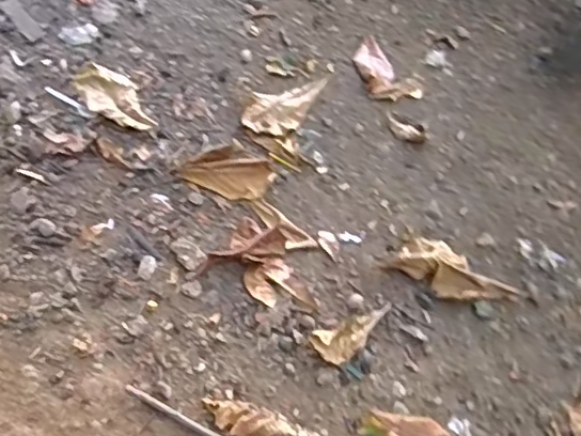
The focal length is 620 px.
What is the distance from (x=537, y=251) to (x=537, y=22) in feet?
2.675

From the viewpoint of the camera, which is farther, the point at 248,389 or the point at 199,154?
the point at 199,154

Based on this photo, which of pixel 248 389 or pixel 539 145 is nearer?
pixel 248 389

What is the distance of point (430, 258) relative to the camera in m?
1.372

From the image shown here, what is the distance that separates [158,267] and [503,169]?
884mm

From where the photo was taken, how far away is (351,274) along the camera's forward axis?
138.0 cm

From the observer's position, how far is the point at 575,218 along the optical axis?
1.525m

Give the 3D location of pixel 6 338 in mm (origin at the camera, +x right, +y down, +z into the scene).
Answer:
(-568, 241, 1229)

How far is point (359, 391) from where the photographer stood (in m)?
1.237

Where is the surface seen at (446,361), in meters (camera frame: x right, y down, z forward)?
(0.321, 0.295, 1.294)

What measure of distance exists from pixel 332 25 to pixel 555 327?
1.030m

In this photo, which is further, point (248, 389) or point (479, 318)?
point (479, 318)

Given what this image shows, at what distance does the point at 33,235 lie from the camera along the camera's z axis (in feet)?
4.394

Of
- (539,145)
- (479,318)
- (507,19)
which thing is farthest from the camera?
(507,19)

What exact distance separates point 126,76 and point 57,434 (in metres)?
0.873

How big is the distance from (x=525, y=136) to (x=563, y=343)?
565 mm

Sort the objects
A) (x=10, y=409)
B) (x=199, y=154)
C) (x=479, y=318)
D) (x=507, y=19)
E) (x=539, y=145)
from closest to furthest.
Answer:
(x=10, y=409) → (x=479, y=318) → (x=199, y=154) → (x=539, y=145) → (x=507, y=19)

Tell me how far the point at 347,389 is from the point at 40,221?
0.752 meters

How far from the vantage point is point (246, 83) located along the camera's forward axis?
1.637 meters

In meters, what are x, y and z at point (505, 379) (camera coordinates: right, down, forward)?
(0.437, 0.329, 1.286)

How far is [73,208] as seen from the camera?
1.389 m

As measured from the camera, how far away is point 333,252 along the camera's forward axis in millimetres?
1401

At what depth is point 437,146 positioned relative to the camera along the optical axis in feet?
5.229
